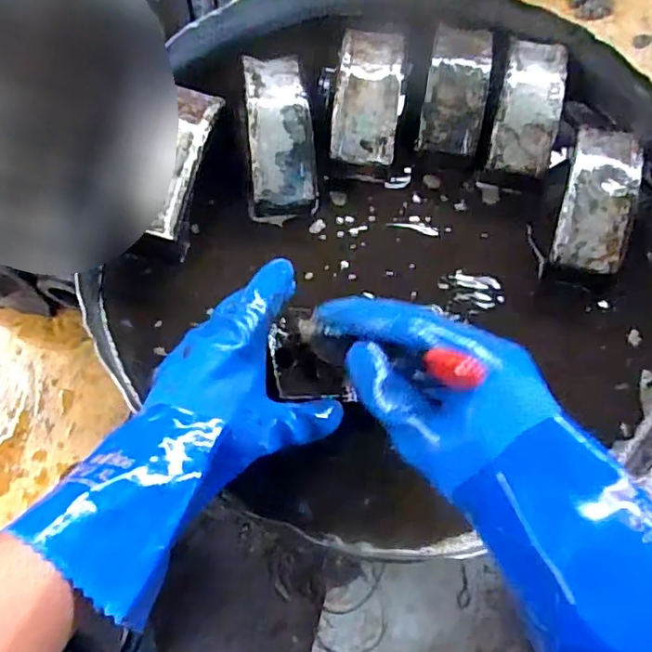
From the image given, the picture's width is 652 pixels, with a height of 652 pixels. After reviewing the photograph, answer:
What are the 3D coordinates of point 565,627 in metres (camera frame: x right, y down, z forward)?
(0.112, 0.141, 0.278)

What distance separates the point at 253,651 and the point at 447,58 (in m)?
0.72

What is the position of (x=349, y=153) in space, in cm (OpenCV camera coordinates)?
(2.3, -16.8, 58.1)

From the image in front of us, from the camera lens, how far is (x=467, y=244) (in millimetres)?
581

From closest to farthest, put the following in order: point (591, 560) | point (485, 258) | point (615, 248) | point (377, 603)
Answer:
point (591, 560)
point (615, 248)
point (485, 258)
point (377, 603)

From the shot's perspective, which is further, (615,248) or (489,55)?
(489,55)

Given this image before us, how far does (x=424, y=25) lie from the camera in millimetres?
625

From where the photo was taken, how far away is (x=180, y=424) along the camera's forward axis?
1.216 ft

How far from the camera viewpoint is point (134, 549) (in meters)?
0.32

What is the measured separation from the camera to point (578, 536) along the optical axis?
0.927 ft

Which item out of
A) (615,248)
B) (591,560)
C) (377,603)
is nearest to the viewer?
(591,560)

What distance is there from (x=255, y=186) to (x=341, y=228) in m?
0.09

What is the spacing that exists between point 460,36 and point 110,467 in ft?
1.75

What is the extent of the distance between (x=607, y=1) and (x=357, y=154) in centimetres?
94.7

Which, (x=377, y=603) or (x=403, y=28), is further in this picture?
(x=377, y=603)

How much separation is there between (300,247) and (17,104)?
481 mm

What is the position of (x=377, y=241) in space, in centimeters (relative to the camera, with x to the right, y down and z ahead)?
(5.0, -8.2, 57.8)

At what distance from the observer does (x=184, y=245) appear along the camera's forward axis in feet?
1.85

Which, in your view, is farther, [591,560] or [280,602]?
[280,602]

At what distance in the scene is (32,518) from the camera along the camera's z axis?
1.059 ft

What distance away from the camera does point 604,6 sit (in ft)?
3.91

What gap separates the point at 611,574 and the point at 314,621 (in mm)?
558

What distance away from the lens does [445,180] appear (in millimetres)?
608
